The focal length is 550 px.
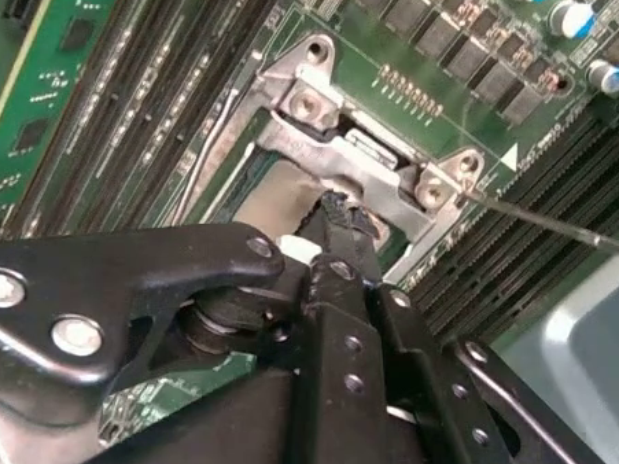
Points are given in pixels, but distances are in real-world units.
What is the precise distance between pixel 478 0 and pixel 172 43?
0.08 metres

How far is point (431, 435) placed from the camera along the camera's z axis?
85mm

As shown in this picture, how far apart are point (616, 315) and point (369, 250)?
9.1 centimetres

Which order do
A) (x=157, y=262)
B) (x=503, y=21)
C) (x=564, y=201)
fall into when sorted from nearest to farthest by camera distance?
1. (x=157, y=262)
2. (x=503, y=21)
3. (x=564, y=201)

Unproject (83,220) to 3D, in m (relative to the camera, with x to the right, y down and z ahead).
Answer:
(-0.071, -0.004, 0.170)

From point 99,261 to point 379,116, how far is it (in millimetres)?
100

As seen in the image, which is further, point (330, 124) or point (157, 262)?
point (330, 124)

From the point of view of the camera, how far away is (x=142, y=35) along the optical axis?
14.5 centimetres

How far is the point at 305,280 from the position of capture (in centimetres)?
11.9

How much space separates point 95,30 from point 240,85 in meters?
0.04

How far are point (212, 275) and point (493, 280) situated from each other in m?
0.12

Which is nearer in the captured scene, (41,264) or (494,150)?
(41,264)

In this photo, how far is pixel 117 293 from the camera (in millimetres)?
78

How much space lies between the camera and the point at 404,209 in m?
0.16

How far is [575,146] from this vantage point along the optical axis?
0.524ft

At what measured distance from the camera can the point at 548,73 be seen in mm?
153

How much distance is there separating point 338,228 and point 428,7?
2.36 inches

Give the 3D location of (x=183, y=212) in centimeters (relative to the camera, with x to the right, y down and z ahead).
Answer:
(-3.9, -0.6, 17.0)

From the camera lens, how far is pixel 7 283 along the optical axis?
0.07 meters

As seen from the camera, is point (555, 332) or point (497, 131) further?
point (555, 332)

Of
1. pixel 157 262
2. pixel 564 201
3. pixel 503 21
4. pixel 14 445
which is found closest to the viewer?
pixel 14 445

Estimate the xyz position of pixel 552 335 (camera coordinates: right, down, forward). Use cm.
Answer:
(8.5, 3.6, 18.9)

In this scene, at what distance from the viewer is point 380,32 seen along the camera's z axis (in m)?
0.15
